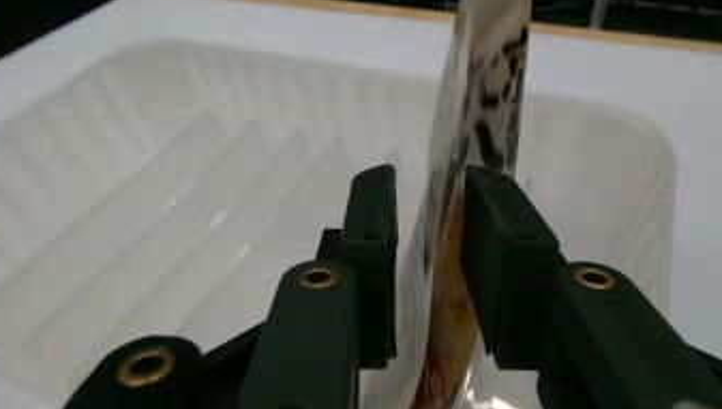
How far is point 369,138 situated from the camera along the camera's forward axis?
0.196 meters

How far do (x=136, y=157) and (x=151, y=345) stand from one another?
0.194m

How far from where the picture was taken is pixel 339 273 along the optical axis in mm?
71

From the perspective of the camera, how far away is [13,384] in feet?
0.695

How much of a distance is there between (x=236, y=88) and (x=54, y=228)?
0.097m

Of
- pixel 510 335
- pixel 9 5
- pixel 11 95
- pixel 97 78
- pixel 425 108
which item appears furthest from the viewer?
pixel 9 5

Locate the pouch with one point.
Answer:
(478,114)

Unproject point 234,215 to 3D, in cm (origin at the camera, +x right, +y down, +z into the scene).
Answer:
(-6.0, 0.5, 22.6)

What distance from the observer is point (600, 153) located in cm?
15.1

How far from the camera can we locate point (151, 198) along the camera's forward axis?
0.745 ft

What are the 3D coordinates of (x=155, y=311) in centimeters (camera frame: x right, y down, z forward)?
(-8.8, 4.6, 20.6)

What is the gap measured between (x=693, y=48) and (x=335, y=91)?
0.297 metres

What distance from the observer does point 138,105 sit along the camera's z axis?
0.230 metres

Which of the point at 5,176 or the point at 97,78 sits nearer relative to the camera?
the point at 5,176

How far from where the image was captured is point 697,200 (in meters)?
0.228

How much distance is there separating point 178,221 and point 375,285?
0.168 meters

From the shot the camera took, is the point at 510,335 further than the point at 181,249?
No

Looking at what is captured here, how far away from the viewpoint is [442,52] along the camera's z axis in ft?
1.175
